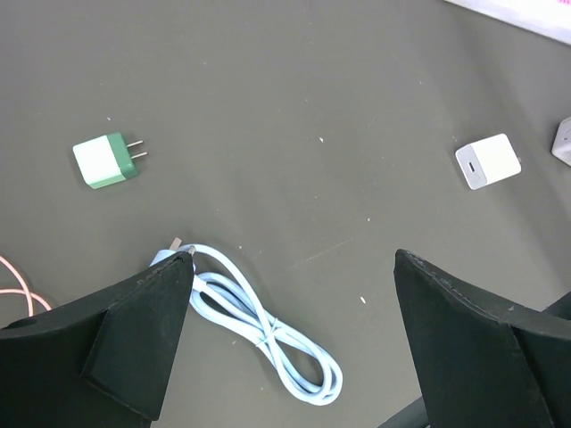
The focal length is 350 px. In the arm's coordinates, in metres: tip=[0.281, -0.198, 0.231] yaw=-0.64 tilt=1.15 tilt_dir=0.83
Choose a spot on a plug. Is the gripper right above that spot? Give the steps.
Plug: at (105, 164)
Where the gripper would land: (249, 286)
Gap right in the picture ~ -0.136 m
Gap up in the picture ~ 0.108 m
Picture right, in the arm's axes = (cos(yaw), sin(yaw)) = (cos(-0.64), sin(-0.64)) = (0.802, -0.597)
Picture up, in the arm's axes = (-sin(yaw), cos(yaw)) = (0.597, 0.802)
Move = gap right * picture right + gap up * picture up = -0.136 * (0.802, -0.597) + 0.108 * (0.597, 0.802) = (-0.045, 0.168) m
New position = tip + move = (0.281, -0.198) + (-0.045, 0.168) = (0.236, -0.030) m
Length of the move = sqrt((-0.045)**2 + 0.168**2) = 0.174 m
Lined up (within 0.02 m)? 0.174 >= 0.02, so no
